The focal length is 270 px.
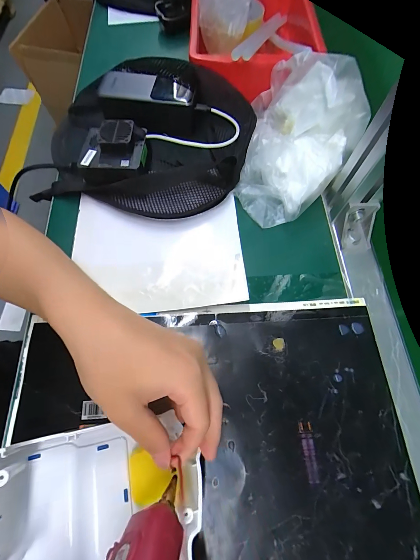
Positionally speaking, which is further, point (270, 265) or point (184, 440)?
point (270, 265)

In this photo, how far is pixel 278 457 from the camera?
0.244m

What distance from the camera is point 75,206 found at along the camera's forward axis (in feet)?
1.183

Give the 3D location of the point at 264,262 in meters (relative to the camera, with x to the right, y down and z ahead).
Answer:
(0.063, -0.020, 0.315)

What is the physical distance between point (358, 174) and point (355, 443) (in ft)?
0.850

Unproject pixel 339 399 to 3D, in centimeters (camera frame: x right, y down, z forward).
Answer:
(12.4, 11.4, 26.0)

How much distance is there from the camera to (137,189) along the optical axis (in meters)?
0.347

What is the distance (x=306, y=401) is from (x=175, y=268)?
0.192 m

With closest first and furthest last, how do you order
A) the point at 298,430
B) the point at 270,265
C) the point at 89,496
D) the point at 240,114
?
the point at 89,496 → the point at 298,430 → the point at 270,265 → the point at 240,114

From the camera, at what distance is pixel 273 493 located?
23.4 cm

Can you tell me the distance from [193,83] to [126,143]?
14.0cm

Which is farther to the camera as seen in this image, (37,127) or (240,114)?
(37,127)

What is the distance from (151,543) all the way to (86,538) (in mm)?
88

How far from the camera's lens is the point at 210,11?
0.407 metres

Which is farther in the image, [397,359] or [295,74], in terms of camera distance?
[295,74]

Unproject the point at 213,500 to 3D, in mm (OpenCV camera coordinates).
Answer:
(3, 188, 231)

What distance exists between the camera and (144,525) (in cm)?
16.4

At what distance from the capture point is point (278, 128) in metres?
0.353

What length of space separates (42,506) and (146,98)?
0.441m

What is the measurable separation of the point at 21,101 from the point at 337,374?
2242 mm

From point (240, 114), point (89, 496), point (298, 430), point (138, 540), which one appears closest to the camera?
point (138, 540)

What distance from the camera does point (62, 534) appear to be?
20.3 centimetres

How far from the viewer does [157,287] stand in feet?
0.996
